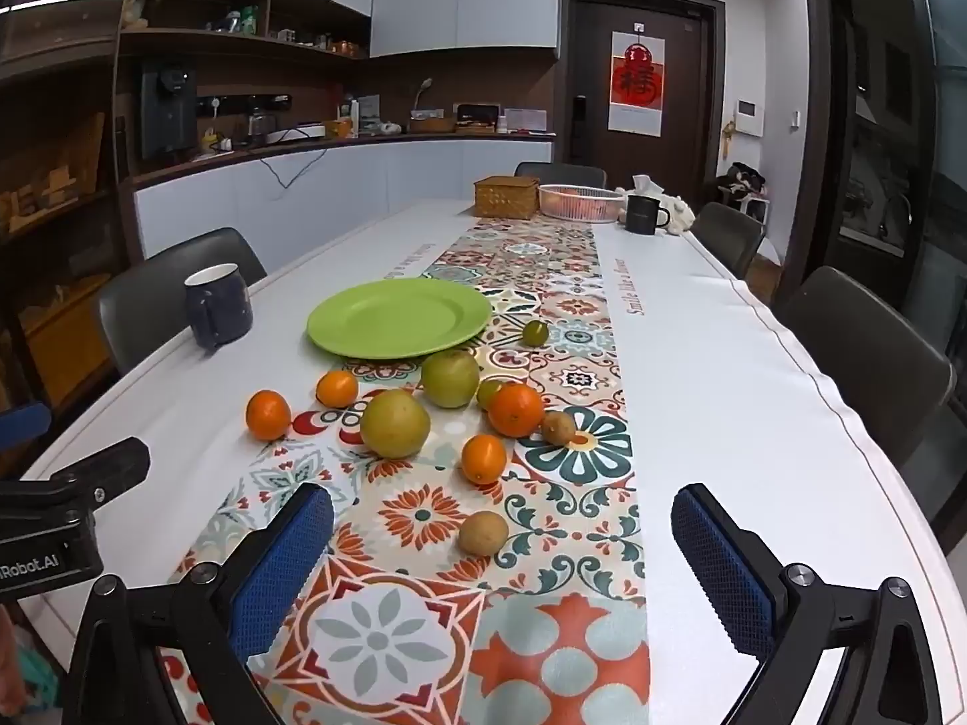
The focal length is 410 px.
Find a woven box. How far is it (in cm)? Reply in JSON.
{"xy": [498, 197], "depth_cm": 103.8}
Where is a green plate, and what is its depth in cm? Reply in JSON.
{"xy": [405, 317], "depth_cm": 49.2}
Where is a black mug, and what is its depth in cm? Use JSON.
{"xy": [216, 293], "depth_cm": 40.3}
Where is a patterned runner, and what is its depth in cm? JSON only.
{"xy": [413, 655], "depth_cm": 16.8}
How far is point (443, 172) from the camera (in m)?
2.019
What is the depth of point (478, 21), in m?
1.569
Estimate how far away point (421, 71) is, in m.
1.969
